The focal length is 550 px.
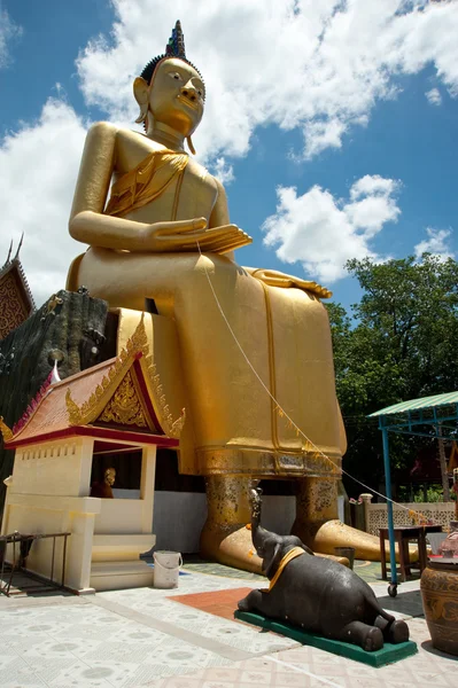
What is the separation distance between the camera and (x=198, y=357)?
32.6 ft

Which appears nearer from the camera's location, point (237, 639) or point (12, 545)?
point (237, 639)

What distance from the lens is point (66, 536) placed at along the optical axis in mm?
6176

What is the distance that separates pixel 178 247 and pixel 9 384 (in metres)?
4.34

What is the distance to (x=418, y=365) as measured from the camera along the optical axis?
25562mm

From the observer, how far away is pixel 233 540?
28.5 ft

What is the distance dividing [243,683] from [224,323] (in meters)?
7.20

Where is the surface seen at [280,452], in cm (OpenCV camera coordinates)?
(91, 192, 969)

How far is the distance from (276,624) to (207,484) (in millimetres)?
5075

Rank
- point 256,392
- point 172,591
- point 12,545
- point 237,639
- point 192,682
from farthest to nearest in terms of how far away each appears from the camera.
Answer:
1. point 256,392
2. point 12,545
3. point 172,591
4. point 237,639
5. point 192,682

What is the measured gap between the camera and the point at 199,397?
386 inches

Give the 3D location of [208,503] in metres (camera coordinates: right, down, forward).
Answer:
(-0.36, 2.75, 9.41)

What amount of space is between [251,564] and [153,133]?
10.6 m

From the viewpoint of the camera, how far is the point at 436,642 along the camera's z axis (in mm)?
4164

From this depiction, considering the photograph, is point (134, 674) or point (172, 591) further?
point (172, 591)

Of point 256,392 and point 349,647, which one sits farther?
point 256,392

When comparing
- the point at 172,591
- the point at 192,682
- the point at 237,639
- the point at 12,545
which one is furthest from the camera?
the point at 12,545

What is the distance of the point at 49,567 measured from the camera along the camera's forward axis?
6.52 metres

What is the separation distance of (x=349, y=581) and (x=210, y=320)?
256 inches

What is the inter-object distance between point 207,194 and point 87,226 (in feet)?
10.1

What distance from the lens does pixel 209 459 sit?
9.40 metres

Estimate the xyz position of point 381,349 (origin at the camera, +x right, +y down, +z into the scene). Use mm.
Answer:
(7209, 244, 25844)

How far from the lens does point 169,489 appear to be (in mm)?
10531
